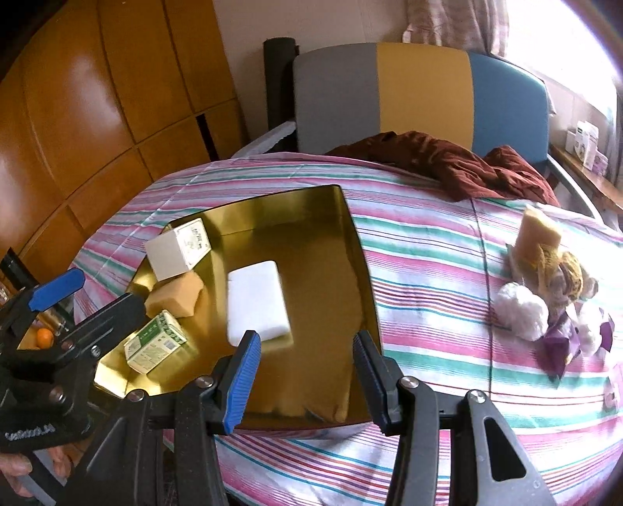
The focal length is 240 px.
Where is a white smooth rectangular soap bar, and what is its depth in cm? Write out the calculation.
Position in the image: (256, 304)
Edge pixels: (227, 309), (283, 297)
Size in pixels = sqrt((283 - 227)**2 + (309 - 297)**2) = 57 px
Actual size ~ 5.7 cm
Distance = focal length * actual size / size in pixels = 240 * 5.7 / 57 = 24.0 cm
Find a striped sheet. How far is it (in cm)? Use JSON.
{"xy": [433, 252], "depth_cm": 25.9}
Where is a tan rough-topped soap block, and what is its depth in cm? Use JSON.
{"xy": [178, 296], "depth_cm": 23.3}
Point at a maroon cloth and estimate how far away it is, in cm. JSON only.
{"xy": [461, 178], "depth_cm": 30.1}
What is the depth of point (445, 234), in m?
0.276
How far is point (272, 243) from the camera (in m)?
0.319
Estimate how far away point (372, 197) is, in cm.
35.8
